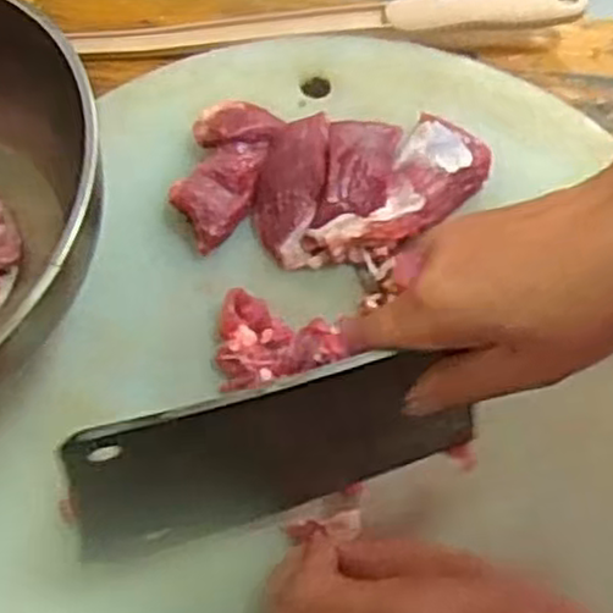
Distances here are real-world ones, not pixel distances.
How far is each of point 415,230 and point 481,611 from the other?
0.185 m

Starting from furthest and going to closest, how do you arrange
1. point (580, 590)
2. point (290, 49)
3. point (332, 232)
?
point (290, 49) > point (332, 232) > point (580, 590)

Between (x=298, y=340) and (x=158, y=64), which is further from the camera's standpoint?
(x=158, y=64)

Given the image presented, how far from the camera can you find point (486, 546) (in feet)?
1.346

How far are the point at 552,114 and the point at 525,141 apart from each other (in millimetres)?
25

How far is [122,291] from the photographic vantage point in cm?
45.6

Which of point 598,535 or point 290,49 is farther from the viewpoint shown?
point 290,49

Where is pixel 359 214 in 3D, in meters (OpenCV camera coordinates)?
(0.027, -0.047, 0.448)

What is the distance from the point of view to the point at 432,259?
313 mm

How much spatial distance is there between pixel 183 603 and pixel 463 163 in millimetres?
250

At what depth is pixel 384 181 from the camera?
45.7 cm

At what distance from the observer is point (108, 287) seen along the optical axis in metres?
0.455

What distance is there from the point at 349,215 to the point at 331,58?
0.382ft

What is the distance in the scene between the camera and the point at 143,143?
0.485 m

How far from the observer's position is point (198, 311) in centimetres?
45.7

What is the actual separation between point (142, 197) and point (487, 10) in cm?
23.3

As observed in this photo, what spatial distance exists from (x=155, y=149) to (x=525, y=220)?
24.7cm

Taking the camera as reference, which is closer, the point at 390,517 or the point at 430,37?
the point at 390,517

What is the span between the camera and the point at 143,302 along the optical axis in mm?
455

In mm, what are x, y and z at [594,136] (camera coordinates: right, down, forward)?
(162, -96, 487)

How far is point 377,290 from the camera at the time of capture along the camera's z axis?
0.449 metres

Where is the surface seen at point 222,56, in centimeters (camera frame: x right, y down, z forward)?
(-4.9, -14.7, 50.7)

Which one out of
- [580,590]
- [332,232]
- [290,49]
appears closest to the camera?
[580,590]
